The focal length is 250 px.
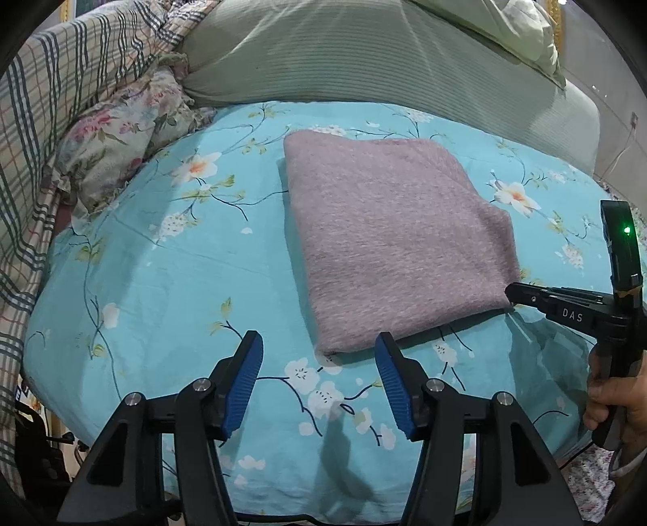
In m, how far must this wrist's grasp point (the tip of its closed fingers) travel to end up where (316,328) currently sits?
0.066

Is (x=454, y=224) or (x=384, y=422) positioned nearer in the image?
(x=384, y=422)

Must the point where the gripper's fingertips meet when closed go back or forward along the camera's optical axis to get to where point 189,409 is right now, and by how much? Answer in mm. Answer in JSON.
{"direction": "back", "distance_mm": 70}

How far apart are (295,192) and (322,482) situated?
26.8 cm

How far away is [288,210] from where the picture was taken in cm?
29.4

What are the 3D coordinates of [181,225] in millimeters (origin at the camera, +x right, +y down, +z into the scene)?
(-173, -60, 279)

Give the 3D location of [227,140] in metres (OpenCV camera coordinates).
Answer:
(-0.177, -0.256, 0.415)

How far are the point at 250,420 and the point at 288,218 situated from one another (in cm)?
21.5

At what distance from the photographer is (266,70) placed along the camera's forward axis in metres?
0.440

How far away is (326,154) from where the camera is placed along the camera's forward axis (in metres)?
0.306

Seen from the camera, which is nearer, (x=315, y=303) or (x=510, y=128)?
(x=315, y=303)

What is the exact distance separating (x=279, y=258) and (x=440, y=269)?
152 millimetres

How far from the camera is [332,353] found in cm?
18.0

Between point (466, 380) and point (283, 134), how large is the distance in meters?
0.463

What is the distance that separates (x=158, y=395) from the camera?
0.152 metres

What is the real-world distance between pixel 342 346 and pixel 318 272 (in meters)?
0.059

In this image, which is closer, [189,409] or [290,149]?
[189,409]

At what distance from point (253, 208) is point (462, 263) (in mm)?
243

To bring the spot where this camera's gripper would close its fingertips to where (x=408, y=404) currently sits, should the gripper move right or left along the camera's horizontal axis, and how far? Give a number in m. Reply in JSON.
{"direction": "right", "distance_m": 0.029}

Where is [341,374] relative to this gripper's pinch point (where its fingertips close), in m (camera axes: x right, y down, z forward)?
(0.017, 0.038, 0.039)

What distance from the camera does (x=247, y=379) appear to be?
0.093m

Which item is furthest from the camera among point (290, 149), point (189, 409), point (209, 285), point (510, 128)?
point (510, 128)

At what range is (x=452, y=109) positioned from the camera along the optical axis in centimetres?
46.3

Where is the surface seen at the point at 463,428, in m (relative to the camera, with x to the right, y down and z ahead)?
(0.041, 0.044, 0.052)

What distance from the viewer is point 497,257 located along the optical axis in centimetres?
21.2

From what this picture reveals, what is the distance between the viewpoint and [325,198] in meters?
0.238

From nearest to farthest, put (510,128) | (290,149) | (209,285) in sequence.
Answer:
(209,285) → (290,149) → (510,128)
